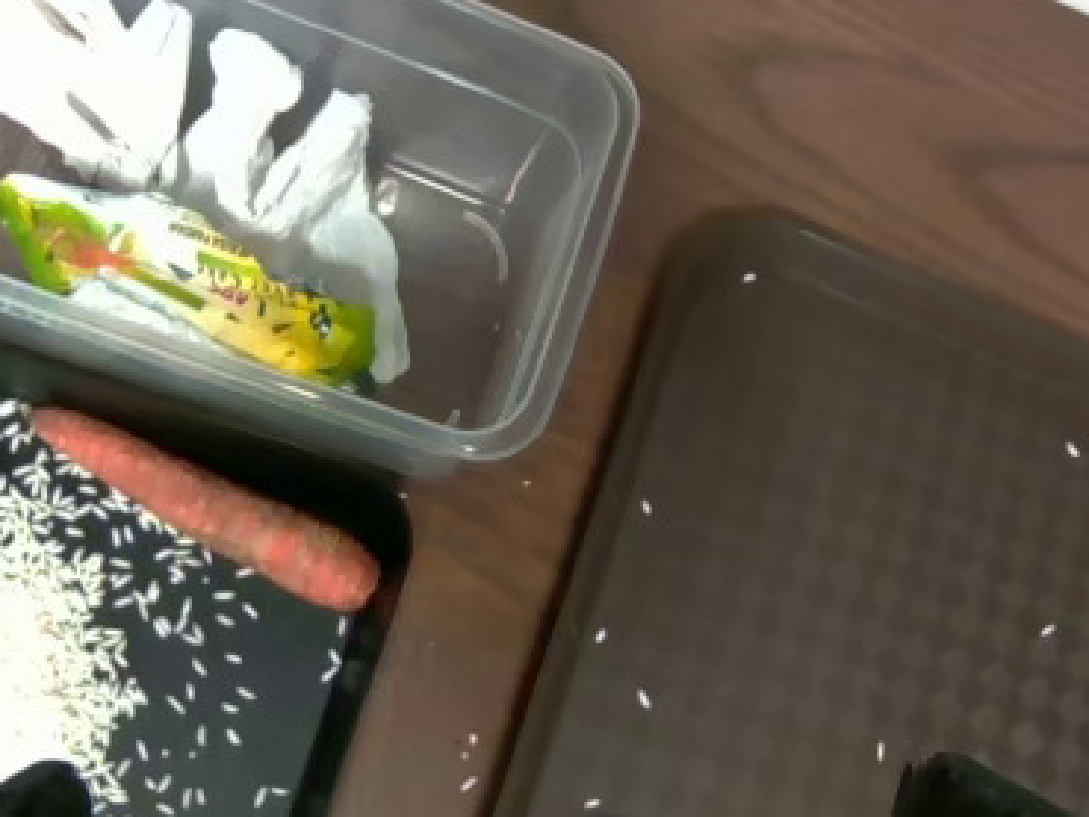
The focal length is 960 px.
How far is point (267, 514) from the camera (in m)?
0.317
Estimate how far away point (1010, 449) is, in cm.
39.5
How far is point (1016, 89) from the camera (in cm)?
43.4
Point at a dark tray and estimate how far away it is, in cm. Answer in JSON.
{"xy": [939, 541], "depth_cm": 38.2}
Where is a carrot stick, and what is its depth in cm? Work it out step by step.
Position in the image: (252, 526)
Edge pixels: (32, 419), (373, 589)
Apparent span = sqrt((373 - 32)^2 + (589 - 419)^2) = 381 px
Real span: about 13.0 cm
Distance = focal length * real span / apparent span = 960 * 13.0 / 381 = 32.8 cm
